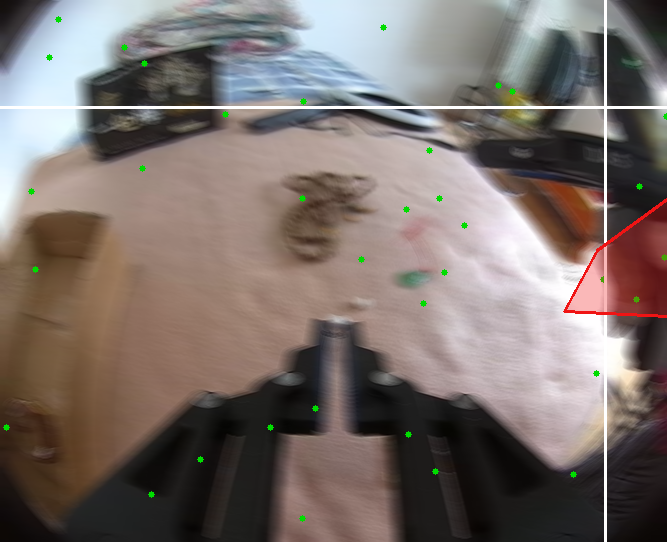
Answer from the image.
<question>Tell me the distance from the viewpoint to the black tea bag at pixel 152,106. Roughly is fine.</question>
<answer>26 centimeters.</answer>
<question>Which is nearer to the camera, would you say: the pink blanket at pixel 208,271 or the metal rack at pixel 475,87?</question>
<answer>The pink blanket.</answer>
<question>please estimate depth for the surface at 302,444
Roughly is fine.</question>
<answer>14 centimeters.</answer>
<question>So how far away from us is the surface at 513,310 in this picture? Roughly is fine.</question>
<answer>25 centimeters.</answer>
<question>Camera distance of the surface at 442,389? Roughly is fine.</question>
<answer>18 centimeters.</answer>
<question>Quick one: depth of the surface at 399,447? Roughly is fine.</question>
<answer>5 centimeters.</answer>
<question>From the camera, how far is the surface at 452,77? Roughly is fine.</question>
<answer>152 centimeters.</answer>
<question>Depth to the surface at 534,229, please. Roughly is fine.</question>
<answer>37 centimeters.</answer>
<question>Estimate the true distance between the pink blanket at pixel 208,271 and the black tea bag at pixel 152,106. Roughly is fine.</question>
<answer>30 centimeters.</answer>
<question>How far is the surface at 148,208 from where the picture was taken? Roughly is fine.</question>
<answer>23 centimeters.</answer>
